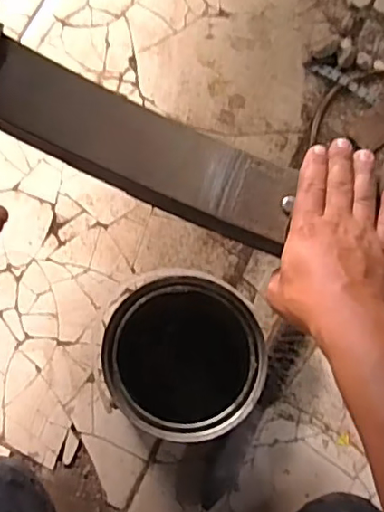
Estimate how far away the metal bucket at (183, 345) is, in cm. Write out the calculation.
Opposite edges: (183, 269), (183, 443)
True span ≈ 18.3 cm
Apparent span = 443 − 269 = 174 px
Focal length ≈ 580 px
Distance = focal length × true span ÷ apparent span = 580 × 18.3 ÷ 174 = 61.0 cm
